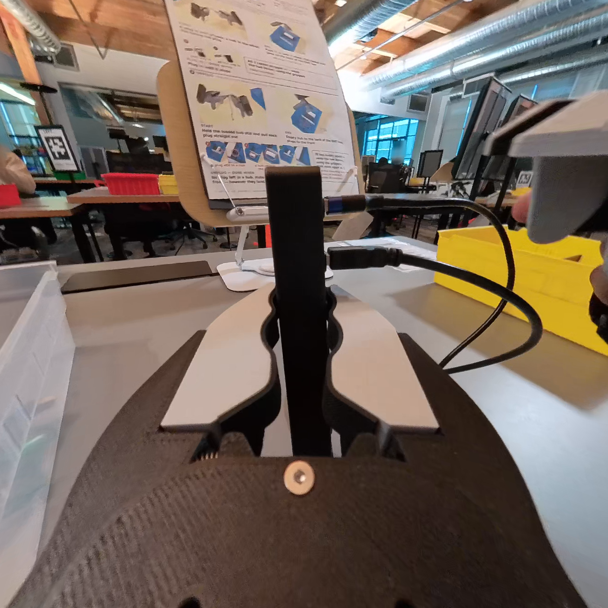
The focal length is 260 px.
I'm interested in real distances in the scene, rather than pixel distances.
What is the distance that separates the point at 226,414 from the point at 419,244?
87.9 centimetres

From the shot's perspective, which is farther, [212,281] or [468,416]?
[212,281]

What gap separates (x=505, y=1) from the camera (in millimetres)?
4027

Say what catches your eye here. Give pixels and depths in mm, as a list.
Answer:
- printed marker sign [59, 148]: 1924 mm

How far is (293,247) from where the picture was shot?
0.103m

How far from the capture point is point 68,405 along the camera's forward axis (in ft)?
0.766

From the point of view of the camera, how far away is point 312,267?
0.348 ft

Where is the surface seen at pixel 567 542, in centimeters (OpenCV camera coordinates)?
(15.9, 14.4, 15.3)

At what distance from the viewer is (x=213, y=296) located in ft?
1.449

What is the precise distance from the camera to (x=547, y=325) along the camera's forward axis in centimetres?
36.3

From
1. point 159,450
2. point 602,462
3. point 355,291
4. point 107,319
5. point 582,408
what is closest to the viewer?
point 159,450

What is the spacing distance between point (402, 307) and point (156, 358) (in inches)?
14.24

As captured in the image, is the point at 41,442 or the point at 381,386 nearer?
the point at 381,386

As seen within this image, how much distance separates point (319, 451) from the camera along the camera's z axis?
0.129 m

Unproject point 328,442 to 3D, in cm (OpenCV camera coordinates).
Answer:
(1.2, 6.9, 12.8)

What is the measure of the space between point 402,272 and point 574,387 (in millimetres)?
357

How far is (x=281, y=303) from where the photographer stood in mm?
111

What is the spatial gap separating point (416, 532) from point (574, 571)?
0.198 meters
